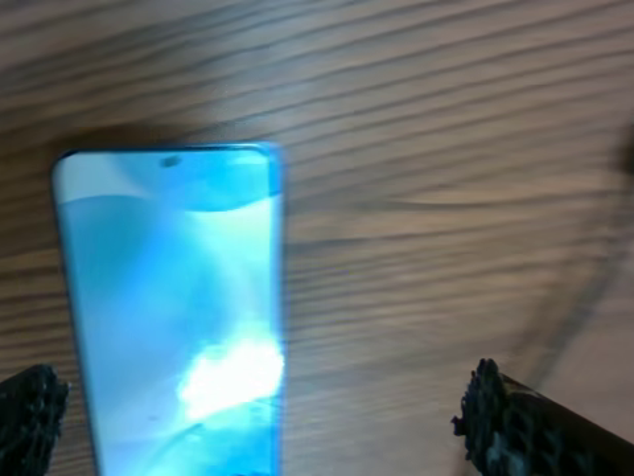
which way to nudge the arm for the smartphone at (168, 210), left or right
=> Going by the photo, left.
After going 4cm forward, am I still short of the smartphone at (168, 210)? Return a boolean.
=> true
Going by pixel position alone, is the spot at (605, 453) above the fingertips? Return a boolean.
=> False.
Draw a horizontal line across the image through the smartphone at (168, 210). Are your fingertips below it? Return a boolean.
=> True.
